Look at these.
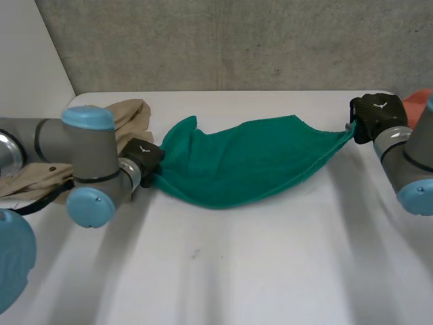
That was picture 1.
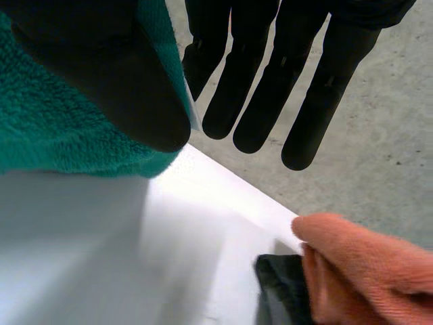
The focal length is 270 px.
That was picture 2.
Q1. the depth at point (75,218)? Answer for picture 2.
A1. 22.8 centimeters

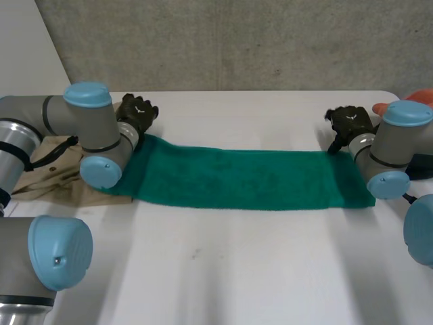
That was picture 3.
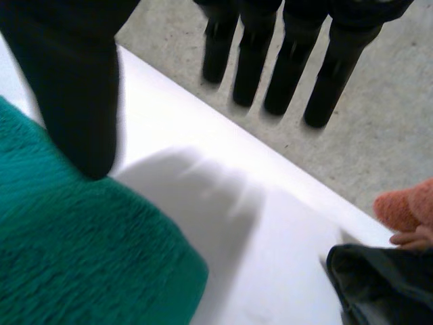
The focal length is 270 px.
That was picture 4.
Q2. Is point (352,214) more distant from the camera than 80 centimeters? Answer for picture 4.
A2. No

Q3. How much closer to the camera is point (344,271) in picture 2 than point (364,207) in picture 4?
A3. 28.3 centimeters

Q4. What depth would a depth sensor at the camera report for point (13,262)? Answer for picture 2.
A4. 17.0 centimeters

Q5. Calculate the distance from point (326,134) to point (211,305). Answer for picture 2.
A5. 42.7 centimeters

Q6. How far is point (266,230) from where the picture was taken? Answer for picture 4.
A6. 19.3 centimeters

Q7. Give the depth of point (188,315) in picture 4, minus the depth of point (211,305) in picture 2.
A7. -13.2 centimeters

